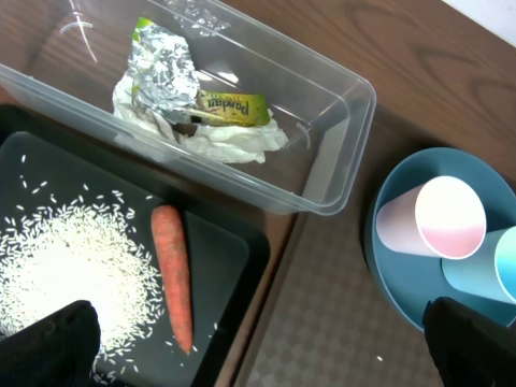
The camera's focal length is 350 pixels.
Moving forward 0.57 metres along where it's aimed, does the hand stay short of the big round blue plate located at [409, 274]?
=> no
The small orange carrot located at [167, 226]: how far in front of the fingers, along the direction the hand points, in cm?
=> 19.4 centimetres
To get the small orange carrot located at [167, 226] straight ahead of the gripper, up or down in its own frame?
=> down
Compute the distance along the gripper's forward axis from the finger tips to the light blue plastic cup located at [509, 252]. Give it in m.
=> 0.224 metres
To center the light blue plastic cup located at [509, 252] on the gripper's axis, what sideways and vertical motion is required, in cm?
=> right by 25.8 centimetres / down by 13.9 centimetres
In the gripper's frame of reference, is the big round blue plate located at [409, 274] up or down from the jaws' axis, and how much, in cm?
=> down by 17.9 centimetres
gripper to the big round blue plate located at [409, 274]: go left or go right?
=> right
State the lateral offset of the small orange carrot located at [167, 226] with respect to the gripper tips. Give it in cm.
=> left by 8.1 centimetres
